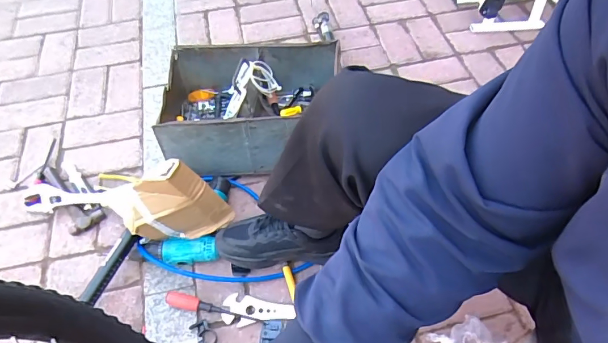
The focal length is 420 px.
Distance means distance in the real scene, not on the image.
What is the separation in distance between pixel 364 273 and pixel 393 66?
921 mm

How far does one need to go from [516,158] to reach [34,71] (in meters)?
1.288

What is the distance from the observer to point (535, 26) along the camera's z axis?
119.3 cm

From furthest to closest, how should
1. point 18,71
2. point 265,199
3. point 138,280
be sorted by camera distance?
point 18,71, point 138,280, point 265,199

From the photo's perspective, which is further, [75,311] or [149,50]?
[149,50]

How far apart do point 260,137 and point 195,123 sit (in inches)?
5.16

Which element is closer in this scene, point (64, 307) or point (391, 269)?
point (391, 269)

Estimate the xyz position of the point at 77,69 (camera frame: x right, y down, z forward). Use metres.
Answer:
(-0.635, -0.286, 1.186)

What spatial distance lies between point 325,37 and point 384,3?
0.255m

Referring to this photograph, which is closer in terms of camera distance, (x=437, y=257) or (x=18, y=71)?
(x=437, y=257)

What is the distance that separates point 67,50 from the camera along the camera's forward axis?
1.225 metres

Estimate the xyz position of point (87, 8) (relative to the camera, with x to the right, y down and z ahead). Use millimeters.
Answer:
(-681, -510, 1325)

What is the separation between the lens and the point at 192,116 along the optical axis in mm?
1062

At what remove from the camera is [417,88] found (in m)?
0.444

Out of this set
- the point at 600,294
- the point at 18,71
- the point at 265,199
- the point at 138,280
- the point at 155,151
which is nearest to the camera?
the point at 600,294

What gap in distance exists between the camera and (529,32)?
1.185m

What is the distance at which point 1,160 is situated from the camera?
1.015 m

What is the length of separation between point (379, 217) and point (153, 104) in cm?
90.0

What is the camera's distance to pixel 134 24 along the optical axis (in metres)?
1.288

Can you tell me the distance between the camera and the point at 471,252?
35.4 centimetres

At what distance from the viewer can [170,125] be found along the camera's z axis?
843 millimetres

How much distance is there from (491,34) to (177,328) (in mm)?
1122

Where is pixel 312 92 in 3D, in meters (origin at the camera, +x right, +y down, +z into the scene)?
(0.023, -0.205, 1.102)
